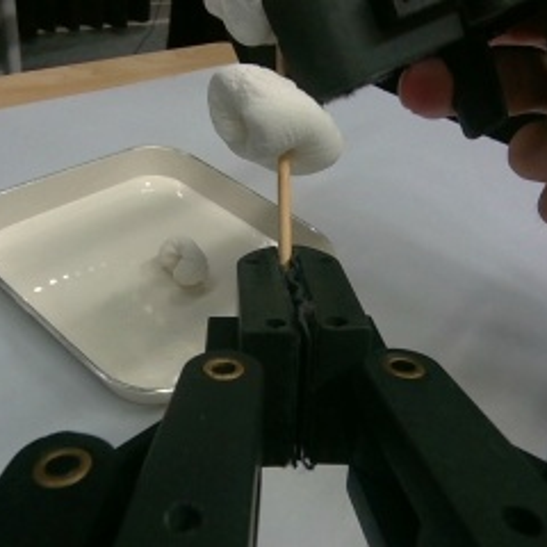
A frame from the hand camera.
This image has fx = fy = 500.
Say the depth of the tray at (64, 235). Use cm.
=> 26.6 cm
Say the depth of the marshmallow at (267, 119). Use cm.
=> 8.7 cm
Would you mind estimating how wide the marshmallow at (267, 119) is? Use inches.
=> 0.6 in
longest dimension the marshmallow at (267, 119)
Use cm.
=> 2.7 cm
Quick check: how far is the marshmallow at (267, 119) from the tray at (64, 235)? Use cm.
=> 20.4 cm
